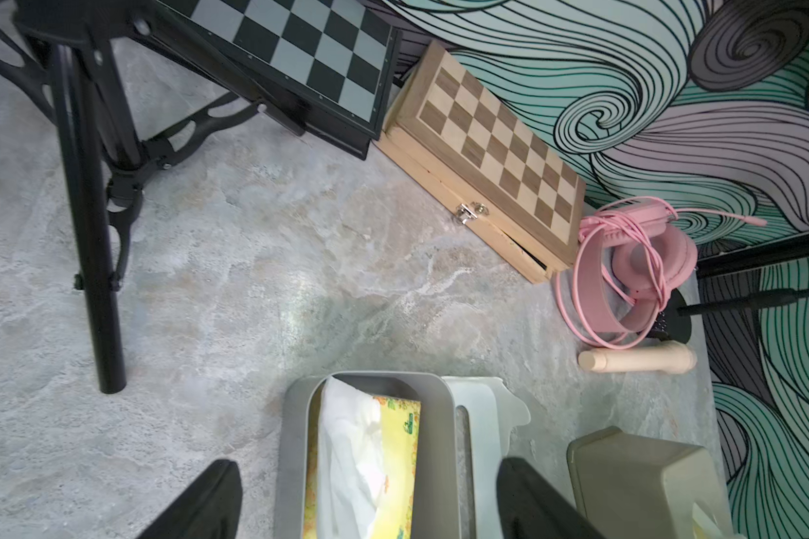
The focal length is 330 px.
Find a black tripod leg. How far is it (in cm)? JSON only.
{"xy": [71, 86], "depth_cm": 14.7}
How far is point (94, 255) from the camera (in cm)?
18.6
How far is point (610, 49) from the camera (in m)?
0.39
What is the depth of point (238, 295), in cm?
29.0
